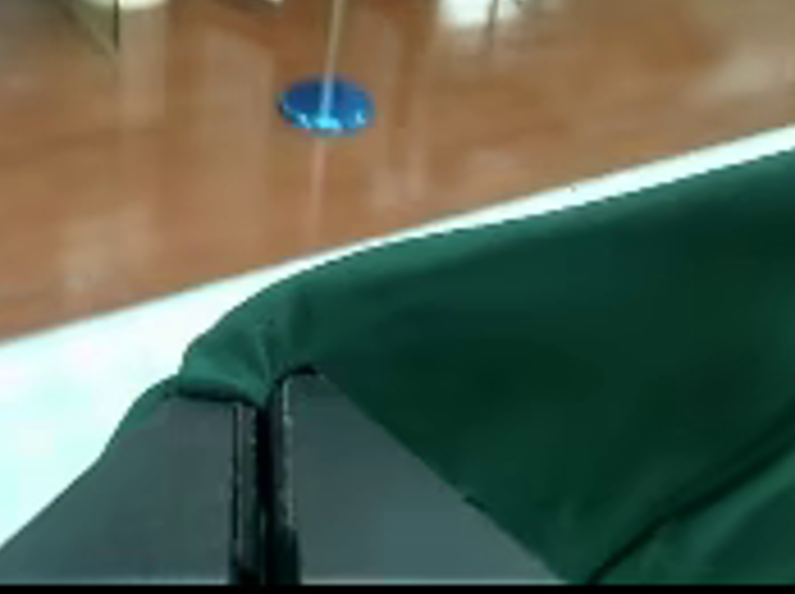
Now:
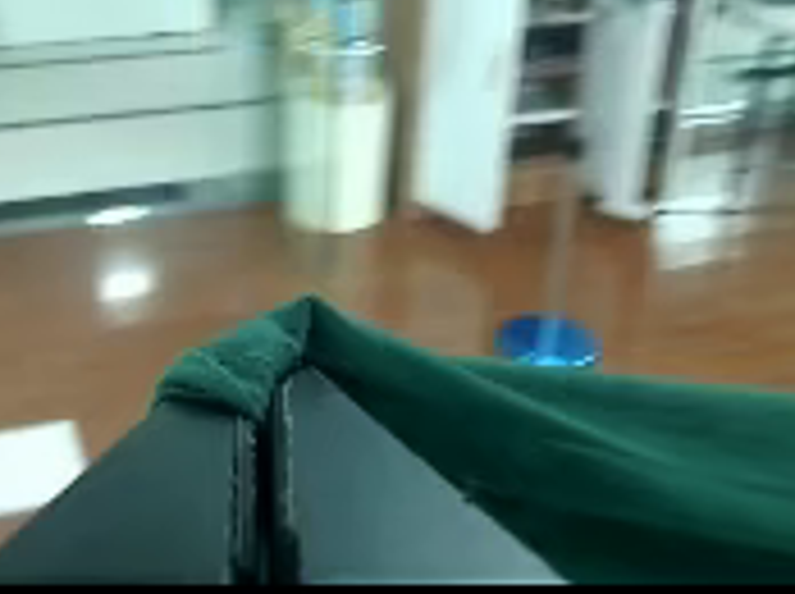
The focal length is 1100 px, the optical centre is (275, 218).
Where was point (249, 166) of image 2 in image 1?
out of view
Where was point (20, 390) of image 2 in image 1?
out of view
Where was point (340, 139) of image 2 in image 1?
out of view
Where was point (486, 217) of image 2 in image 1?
out of view
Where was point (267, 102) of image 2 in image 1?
out of view
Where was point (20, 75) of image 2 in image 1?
out of view
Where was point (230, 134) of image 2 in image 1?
out of view
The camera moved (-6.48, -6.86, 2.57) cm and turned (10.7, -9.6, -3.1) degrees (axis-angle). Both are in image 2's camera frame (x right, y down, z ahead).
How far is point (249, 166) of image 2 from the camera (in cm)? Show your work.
In image 1: out of view, so can't triangulate
Depth by eye ≈ 416.7 cm
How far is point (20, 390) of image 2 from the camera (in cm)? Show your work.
In image 1: out of view, so can't triangulate
Depth by eye ≈ 308.2 cm
